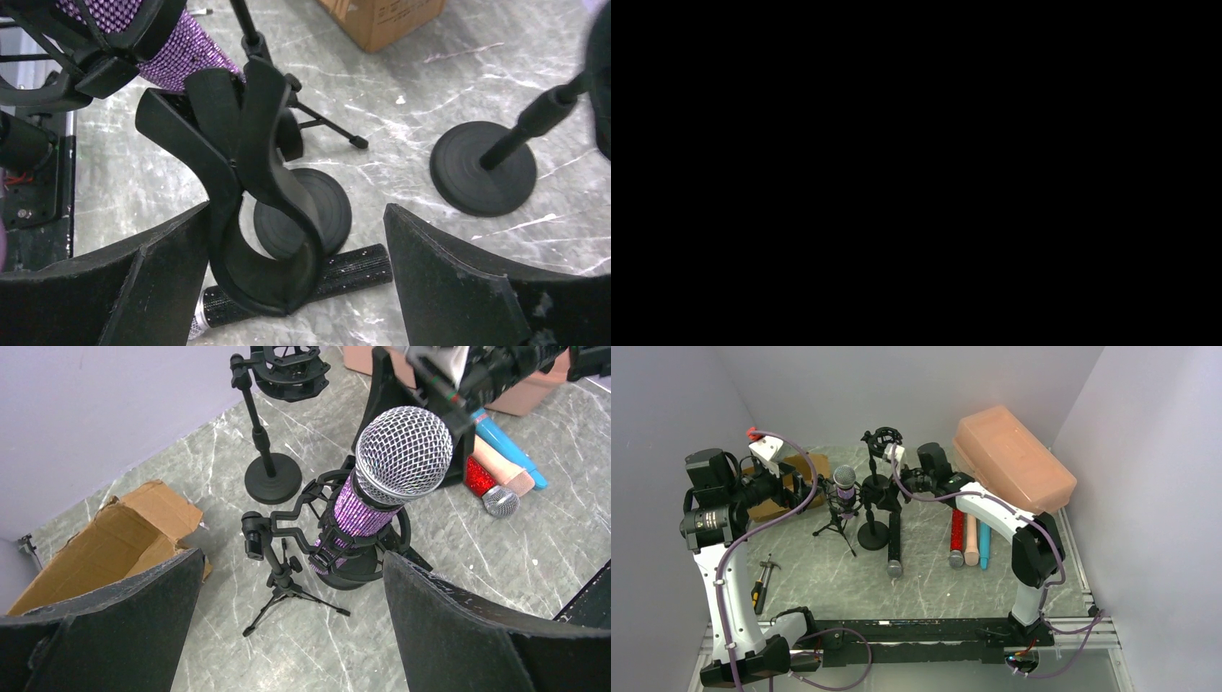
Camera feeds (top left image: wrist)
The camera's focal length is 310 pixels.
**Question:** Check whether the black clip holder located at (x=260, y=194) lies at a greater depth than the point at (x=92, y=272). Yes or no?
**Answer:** Yes.

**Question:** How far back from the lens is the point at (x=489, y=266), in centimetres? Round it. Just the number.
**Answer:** 8

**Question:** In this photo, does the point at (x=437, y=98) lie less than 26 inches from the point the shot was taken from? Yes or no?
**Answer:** Yes.

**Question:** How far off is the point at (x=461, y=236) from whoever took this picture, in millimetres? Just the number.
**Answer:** 331

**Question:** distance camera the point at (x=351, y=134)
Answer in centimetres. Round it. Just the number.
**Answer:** 36

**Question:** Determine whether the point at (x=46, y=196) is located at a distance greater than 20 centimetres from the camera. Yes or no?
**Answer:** Yes.

